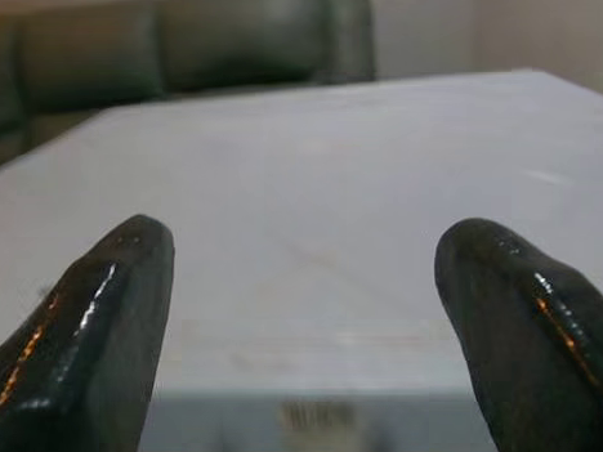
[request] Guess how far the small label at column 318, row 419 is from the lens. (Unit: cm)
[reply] approx. 22.0 cm
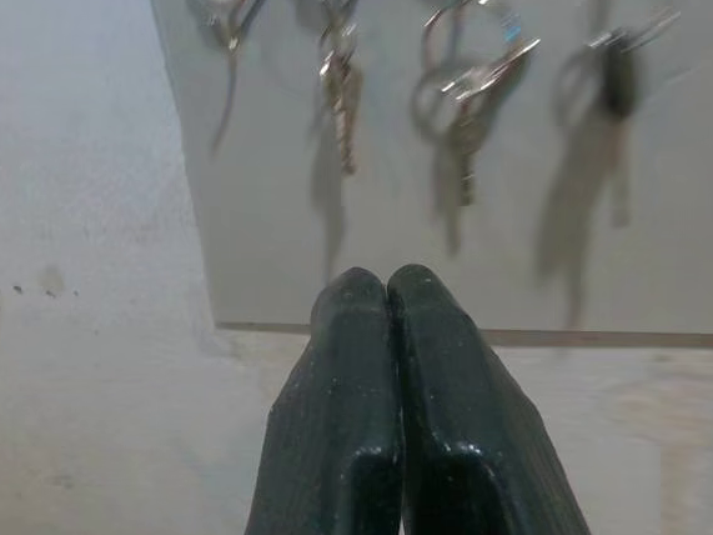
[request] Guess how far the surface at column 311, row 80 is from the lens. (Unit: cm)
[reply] approx. 26.4 cm
